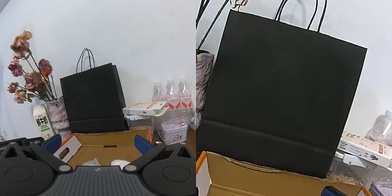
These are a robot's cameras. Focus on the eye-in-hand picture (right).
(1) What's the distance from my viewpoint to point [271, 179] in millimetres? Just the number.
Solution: 421
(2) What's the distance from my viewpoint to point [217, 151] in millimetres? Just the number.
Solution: 407
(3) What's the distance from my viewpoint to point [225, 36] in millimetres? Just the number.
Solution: 384
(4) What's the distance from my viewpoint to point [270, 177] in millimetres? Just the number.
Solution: 420
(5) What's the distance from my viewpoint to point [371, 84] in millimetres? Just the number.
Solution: 551
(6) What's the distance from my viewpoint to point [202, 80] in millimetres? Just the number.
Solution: 402
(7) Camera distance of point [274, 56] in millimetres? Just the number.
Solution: 401
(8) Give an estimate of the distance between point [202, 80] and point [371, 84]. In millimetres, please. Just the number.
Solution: 379
